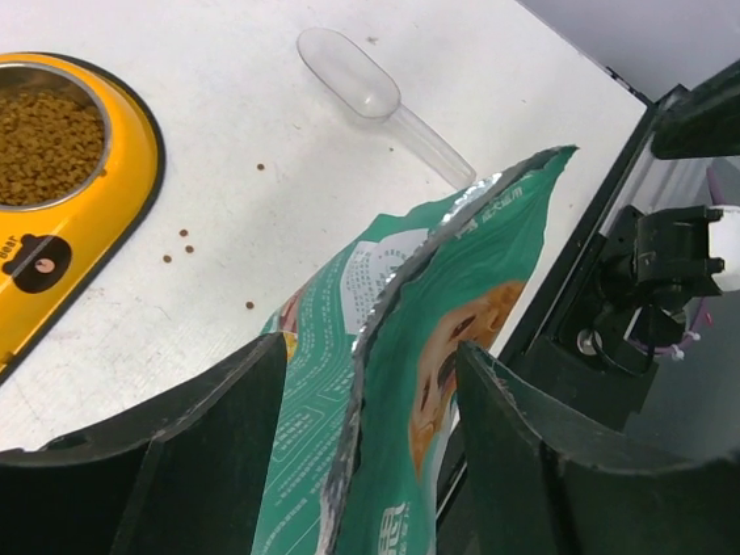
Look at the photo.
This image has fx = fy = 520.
Prompt: Work out how far point (597, 91) is from the camera's viewpoint. Reply in plain English.
Response: The depth is 25.5 in.

Prompt: distance camera point (680, 323)
Reply in plain English.
Response: The depth is 22.6 in.

Prompt: How far is point (291, 112) to point (505, 117)? Reply in plain English.
Response: Best guess: 9.8 in.

Prompt: Does the camera see point (291, 112) at a greater distance than point (28, 109)? True or false?
Response: true

Prompt: Could you check if point (459, 160) is closer to the camera than 10 in? True or false?
Response: false

Prompt: Point (505, 117) is how far from the camera? Reply in plain English.
Response: Maybe 23.9 in.

Prompt: Is point (234, 253) less than 30 in away from where the picture was taken? True or false?
Response: true

